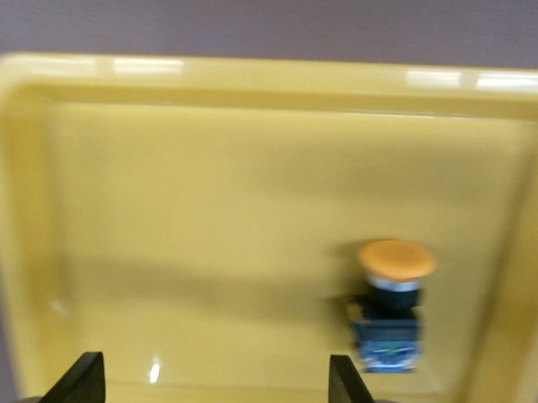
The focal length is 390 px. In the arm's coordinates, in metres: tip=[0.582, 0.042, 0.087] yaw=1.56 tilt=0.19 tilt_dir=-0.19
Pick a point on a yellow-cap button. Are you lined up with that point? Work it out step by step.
Yellow-cap button: pixel (390, 302)
Where the gripper would land: (232, 275)
Offset right in the image: about 0.093 m
Offset up in the image: about -0.004 m
Image right, in the arm's axes = (cos(yaw), sin(yaw)) = (cos(1.56), sin(1.56)) = (0.011, 1.000)
Image up, in the arm's axes = (-sin(yaw), cos(yaw)) = (-1.000, 0.011)
Move = offset right * image right + offset up * image up = 0.093 * (0.011, 1.000) + (-0.004) * (-1.000, 0.011) = (0.005, 0.093) m
New position = tip + move = (0.582, 0.042) + (0.005, 0.093) = (0.587, 0.135) m
Length of the move = sqrt(0.005^2 + 0.093^2) = 0.093 m
Lined up (within 0.02 m)? 0.093 >= 0.02, so no
